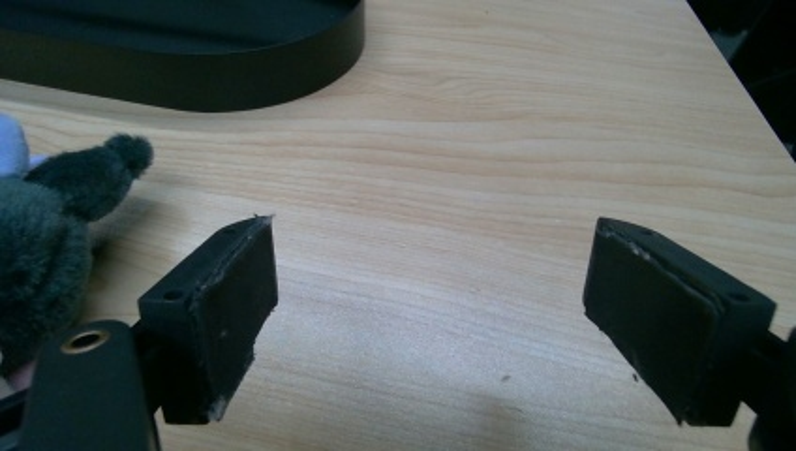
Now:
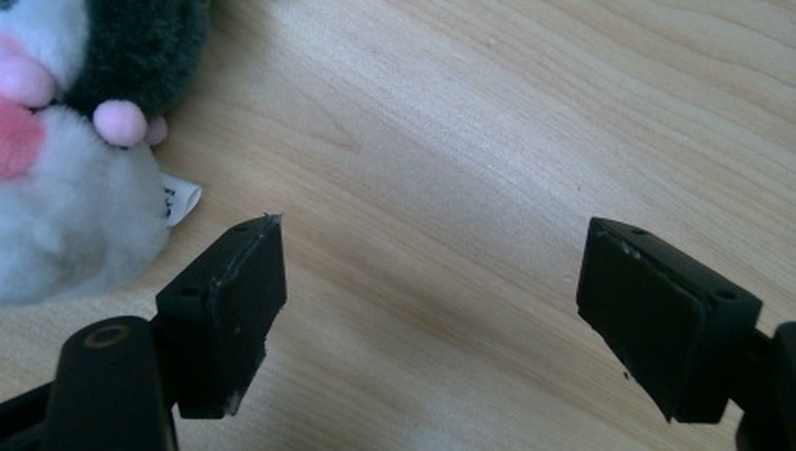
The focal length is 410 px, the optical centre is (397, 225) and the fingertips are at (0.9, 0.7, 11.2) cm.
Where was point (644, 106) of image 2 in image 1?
[507, 208]
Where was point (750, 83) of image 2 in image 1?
[585, 169]
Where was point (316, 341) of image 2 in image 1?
out of view
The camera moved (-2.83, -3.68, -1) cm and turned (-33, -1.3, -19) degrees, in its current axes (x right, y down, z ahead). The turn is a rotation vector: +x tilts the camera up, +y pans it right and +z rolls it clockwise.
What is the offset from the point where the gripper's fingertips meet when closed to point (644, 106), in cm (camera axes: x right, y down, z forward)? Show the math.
Same point in image 1: (507, 208)
Lens distortion: small
With the camera's turn undone = (507, 208) rotated by (33, 1.3, 19) degrees = (583, -10)
Parallax in y = -10 - 106 = -116 px
Pixels from centre = -10 - 225 = -235 px
Depth = (focal length * move down - pixels from centre * move ahead) / parallax = (410 * (-3.68) - (-235) * (-1)) / (-116) = (-1508.8 - 235) / (-116) = -1743.8 / (-116) = 15.0 cm
Right of the camera ~ 9.2 cm
Down from the camera ~ -4.4 cm
Offset = (right, down, depth) - fingertips = (9.2, -4.4, 15.0) - (0.9, 0.7, 11.2) = (8.3, -5.1, 3.8) cm
Is that point where the fingertips would close? no
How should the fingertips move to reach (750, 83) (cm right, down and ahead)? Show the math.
Same point in image 1: (585, 169)
Lens distortion: small
With the camera's turn undone = (585, 169) rotated by (33, 1.3, 19) degrees = (699, -29)
Parallax in y = -29 - 83 = -112 px
Pixels from centre = -29 - 225 = -254 px
Depth = (focal length * move down - pixels from centre * move ahead) / parallax = (410 * (-3.68) - (-254) * (-1)) / (-112) = (-1508.8 - 254) / (-112) = -1762.8 / (-112) = 15.7 cm
Right of the camera ~ 13.7 cm
Down from the camera ~ -5.5 cm
Offset = (right, down, depth) - fingertips = (13.7, -5.5, 15.7) - (0.9, 0.7, 11.2) = (12.8, -6.2, 4.5) cm
Is that point where the fingertips would close? no
